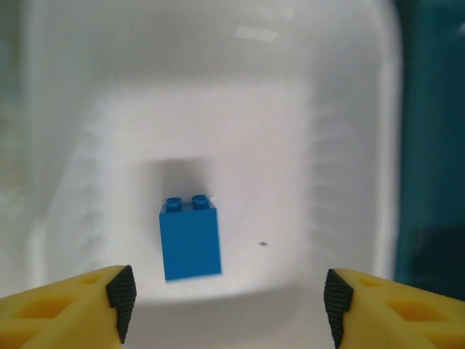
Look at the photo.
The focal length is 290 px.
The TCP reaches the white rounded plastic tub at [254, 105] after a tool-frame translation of 2 cm to the right, 3 cm up and 12 cm forward.
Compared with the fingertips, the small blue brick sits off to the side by 2 cm to the left.
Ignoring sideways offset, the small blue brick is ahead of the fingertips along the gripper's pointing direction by 6 cm.
